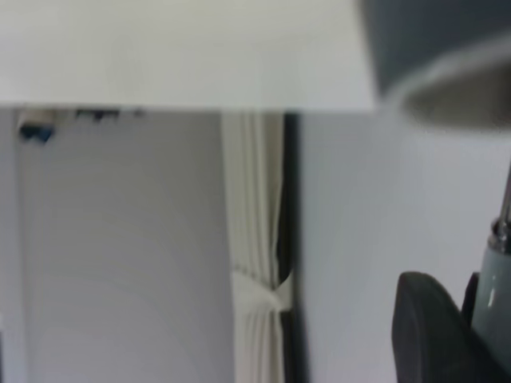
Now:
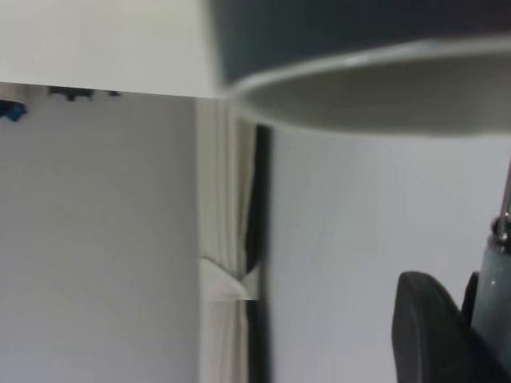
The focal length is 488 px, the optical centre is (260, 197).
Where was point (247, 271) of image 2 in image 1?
[280, 281]
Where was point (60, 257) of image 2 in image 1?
[93, 275]
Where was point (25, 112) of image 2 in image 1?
[53, 134]
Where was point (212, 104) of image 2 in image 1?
[235, 114]
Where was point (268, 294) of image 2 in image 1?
[303, 301]
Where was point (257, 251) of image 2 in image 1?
[289, 260]
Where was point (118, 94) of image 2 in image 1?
[142, 111]
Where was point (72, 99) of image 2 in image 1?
[98, 121]
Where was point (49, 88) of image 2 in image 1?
[75, 112]
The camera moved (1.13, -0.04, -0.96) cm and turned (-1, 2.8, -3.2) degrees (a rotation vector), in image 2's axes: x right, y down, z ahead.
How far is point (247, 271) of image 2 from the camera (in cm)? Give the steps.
In image 1: (280, 281)
Lens distortion: small
With the camera's turn undone = (280, 281) rotated by (1, -2.8, 3.2) degrees = (252, 273)
Parallax in x = 252 - 247 = 5 px, too small to triangulate
Depth ≈ 117.3 cm
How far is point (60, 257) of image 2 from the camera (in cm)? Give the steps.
In image 1: (93, 275)
Lens distortion: small
With the camera's turn undone = (93, 275) rotated by (1, -2.8, 3.2) degrees = (62, 257)
Parallax in x = 62 - 60 = 2 px, too small to triangulate
Depth ≈ 129.6 cm
